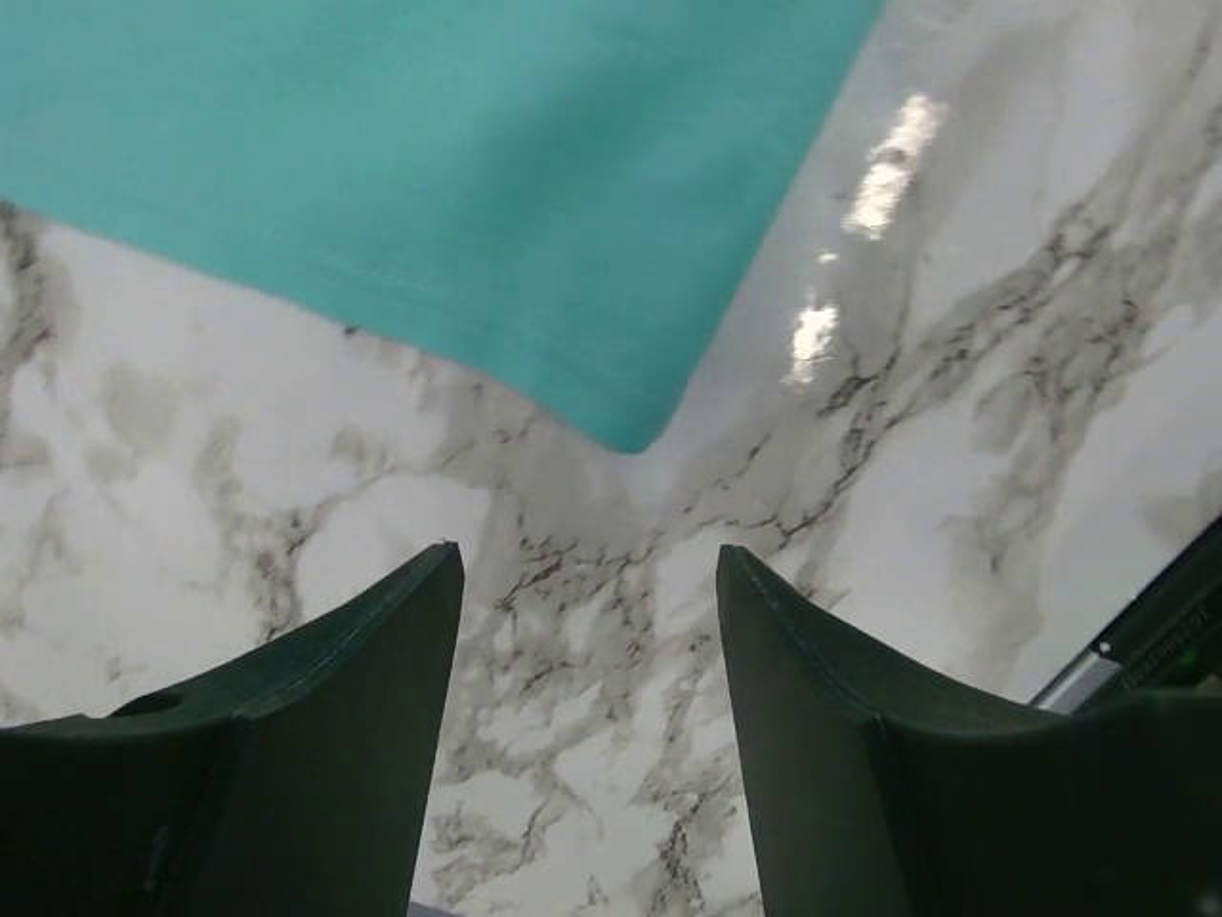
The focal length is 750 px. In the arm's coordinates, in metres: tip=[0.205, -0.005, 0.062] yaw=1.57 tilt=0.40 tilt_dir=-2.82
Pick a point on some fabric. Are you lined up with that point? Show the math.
Fabric: at (527, 190)
Spot straight below the gripper: (617, 448)
Offset right in the picture: about -0.019 m
Offset up in the picture: about 0.063 m
Picture right, in the arm's axes = (cos(yaw), sin(yaw)) = (cos(1.57), sin(1.57)) = (0.001, 1.000)
Picture up, in the arm's axes = (-sin(yaw), cos(yaw)) = (-1.000, 0.001)
Move = offset right * picture right + offset up * picture up = -0.019 * (0.001, 1.000) + 0.063 * (-1.000, 0.001) = (-0.063, -0.019) m
New position = tip + move = (0.205, -0.005) + (-0.063, -0.019) = (0.142, -0.024) m
Distance to move = sqrt((-0.063)^2 + (-0.019)^2) = 0.066 m
Lined up (within 0.02 m)? 0.066 >= 0.02, so no
